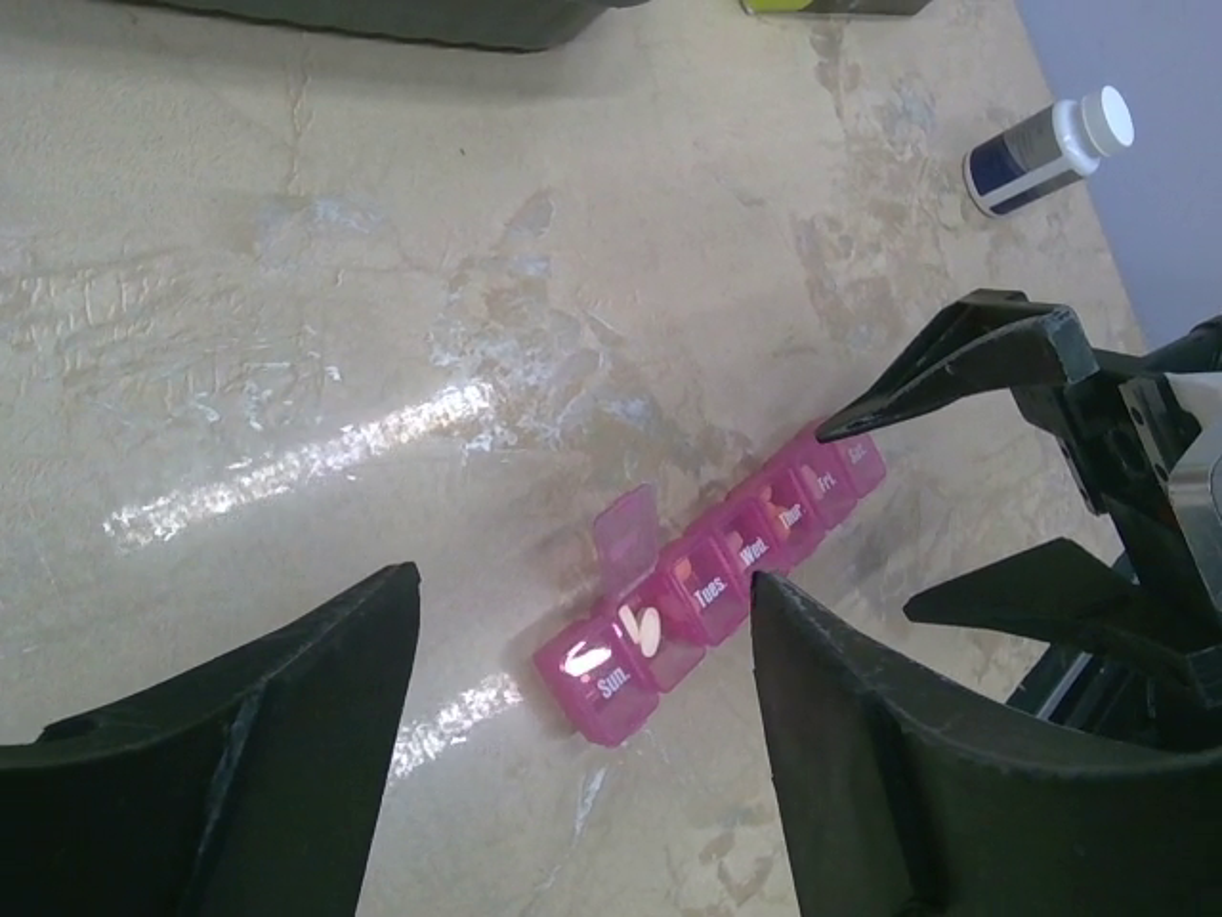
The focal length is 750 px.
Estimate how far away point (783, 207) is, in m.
0.391
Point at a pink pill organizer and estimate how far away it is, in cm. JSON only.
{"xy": [778, 514], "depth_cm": 31.8}
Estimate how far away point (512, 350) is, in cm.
28.5
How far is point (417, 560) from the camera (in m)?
0.251
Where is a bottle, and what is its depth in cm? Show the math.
Position in the image: (1058, 148)
Opposite edges: (1032, 116), (1067, 186)
Size in the image = √((1067 - 1032)² + (186 - 116)²) = 78 px
Actual size ≈ 5.0 cm
Depth = focal length · actual size / size in the image = 750 · 5.0 / 78 = 48.1 cm
